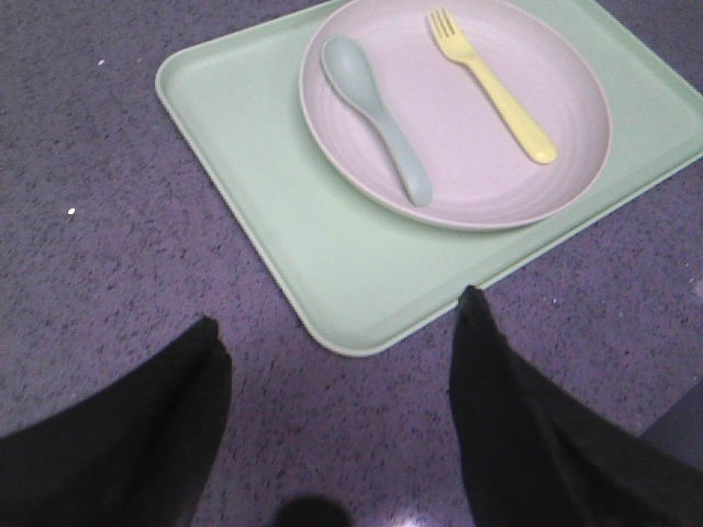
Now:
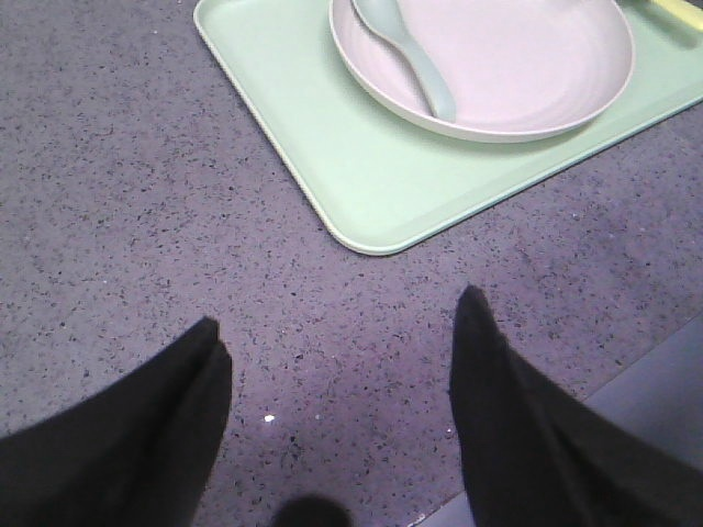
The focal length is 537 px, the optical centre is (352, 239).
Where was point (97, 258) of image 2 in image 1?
[60, 373]
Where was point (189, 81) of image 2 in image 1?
[154, 157]
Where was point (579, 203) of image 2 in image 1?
[559, 287]
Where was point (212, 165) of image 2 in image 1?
[182, 255]
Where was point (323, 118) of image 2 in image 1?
[298, 197]
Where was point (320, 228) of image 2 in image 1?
[298, 325]
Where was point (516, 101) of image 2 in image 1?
[494, 174]
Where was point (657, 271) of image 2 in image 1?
[635, 361]
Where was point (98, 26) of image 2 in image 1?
[51, 92]
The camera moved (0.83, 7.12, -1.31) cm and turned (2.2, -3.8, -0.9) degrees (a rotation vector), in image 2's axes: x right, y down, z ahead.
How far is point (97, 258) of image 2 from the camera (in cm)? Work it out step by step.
Same point in image 1: (60, 373)
Lens distortion: small
Corrected for the turn = (60, 373) rotated by (-2.2, 3.8, 0.9) degrees = (100, 386)
Shift in y = 386 − 258 = 128 px
Pixels from centre = 386 − 239 = 147 px
Depth = (focal length × move down − pixels from centre × move ahead) / shift = (537 × 7.12 − 147 × (-1.31)) / 128 = (3823.44 − (-192.57)) / 128 = 4016.01 / 128 = 31.4 cm
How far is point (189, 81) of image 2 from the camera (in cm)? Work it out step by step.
Same point in image 1: (154, 157)
Lens distortion: small
Corrected for the turn = (154, 157) rotated by (-2.2, 3.8, 0.9) degrees = (196, 177)
Shift in y = 177 − 81 = 96 px
Pixels from centre = 177 − 239 = -62 px
Depth = (focal length × move down − pixels from centre × move ahead) / shift = (537 × 7.12 − (-62) × (-1.31)) / 96 = (3823.44 − 81.22) / 96 = 3742.22 / 96 = 39.0 cm
